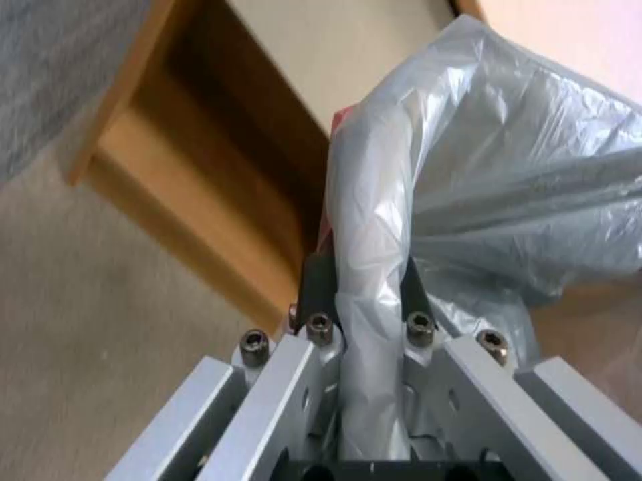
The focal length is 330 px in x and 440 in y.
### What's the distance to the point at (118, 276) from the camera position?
39.8cm

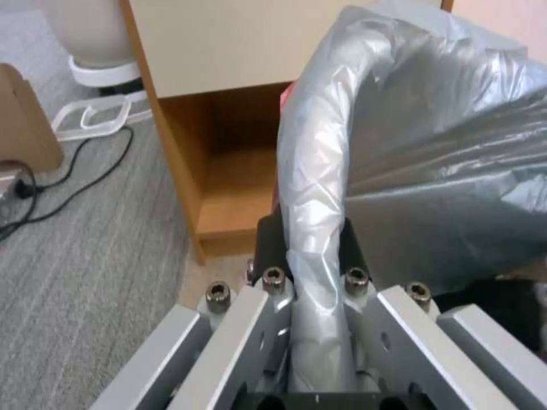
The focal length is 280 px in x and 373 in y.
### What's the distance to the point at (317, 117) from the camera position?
10.9cm

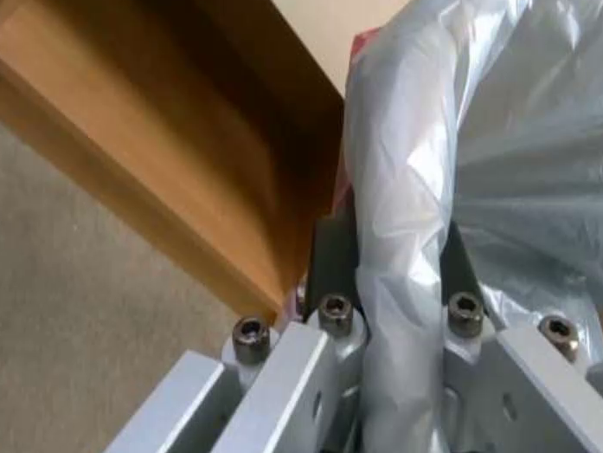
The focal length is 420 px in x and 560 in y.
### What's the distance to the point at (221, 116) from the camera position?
58.2cm

